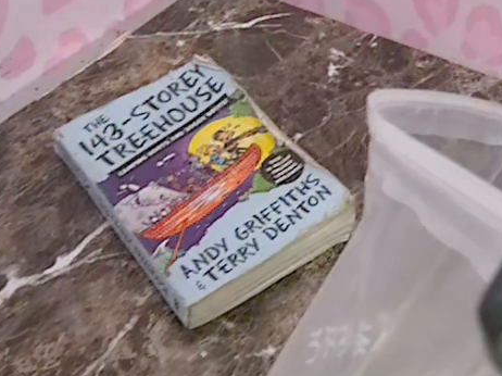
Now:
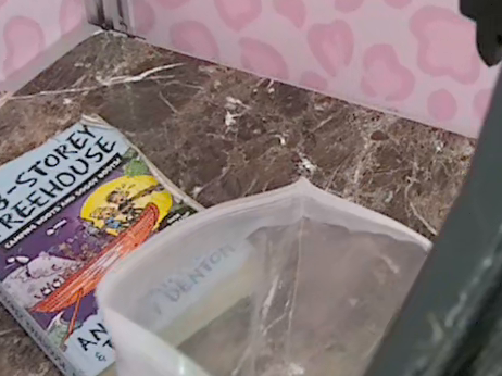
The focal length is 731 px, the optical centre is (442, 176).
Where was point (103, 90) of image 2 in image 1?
[214, 35]
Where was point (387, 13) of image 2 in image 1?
out of view
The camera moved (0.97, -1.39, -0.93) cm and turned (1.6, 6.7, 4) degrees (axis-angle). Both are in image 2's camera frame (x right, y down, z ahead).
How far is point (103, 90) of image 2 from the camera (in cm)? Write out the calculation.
In image 1: (214, 35)
Lens distortion: small, but non-square pixels can throw off triangulation
Depth by eye ≈ 67.2 cm
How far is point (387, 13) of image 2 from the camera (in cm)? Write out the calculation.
In image 1: out of view, so can't triangulate
Depth by eye ≈ 74.6 cm
